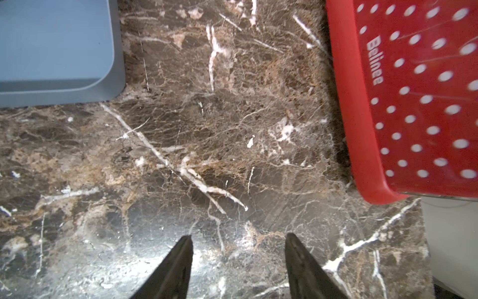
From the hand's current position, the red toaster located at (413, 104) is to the right.
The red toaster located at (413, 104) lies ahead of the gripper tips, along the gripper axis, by 8.3 cm.
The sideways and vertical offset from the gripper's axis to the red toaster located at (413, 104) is 15.0 cm to the right and 5.6 cm up.
